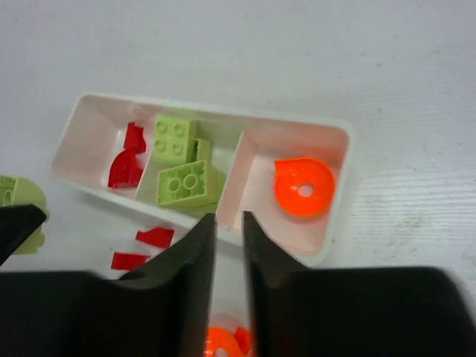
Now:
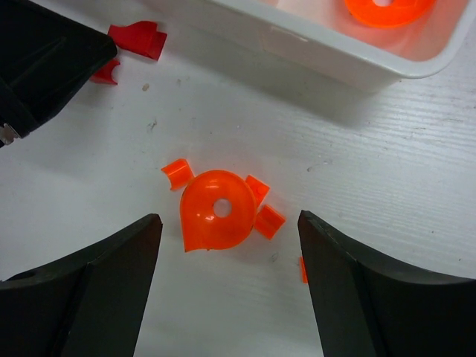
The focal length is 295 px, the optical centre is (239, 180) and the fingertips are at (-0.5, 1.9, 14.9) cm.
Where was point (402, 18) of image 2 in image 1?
[318, 206]
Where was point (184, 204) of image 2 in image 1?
out of view
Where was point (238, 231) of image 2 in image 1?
out of view
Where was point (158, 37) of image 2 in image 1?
[167, 235]
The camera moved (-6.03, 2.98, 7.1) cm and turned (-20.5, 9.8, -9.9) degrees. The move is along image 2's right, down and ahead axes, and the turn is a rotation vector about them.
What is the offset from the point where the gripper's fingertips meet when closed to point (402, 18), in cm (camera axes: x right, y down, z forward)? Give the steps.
Match in image 1: (318, 206)
Lens distortion: small
Corrected for the turn = (318, 206) rotated by (20.5, -9.8, 9.9) degrees = (271, 109)
Disparity in x = 271 - 402 = -131 px
Pixels from centre = 271 - 239 = 32 px
Depth = (focal length * move right - pixels from centre * move ahead) / disparity = (295 * (-6.03) - 32 * 7.1) / (-131) = (-1778.85 - 227.2) / (-131) = -2006.05 / (-131) = 15.3 cm
Right of the camera ≈ 8.6 cm
Down from the camera ≈ -8.5 cm
From the fingertips = (right, down, depth) - fingertips = (8.6, -8.5, 15.3) - (-0.5, 1.9, 14.9) = (9.1, -10.4, 0.4) cm
Between the fingers? no
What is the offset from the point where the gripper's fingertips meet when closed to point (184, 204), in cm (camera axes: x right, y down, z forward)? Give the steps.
Match in image 1: out of view, so can't triangulate
Estimated depth ≈ 18.0 cm
Right of the camera = (x - centre x) * depth / focal length = (184 - 239) * 18.0 / 295 = -3.4 cm
Down from the camera = (y - centre y) * depth / focal length = (204 - 180) * 18.0 / 295 = 1.5 cm
From the fingertips = (right, down, depth) - fingertips = (-3.4, 1.5, 18.0) - (-0.5, 1.9, 14.9) = (-2.9, -0.4, 3.1) cm
Between the fingers? no
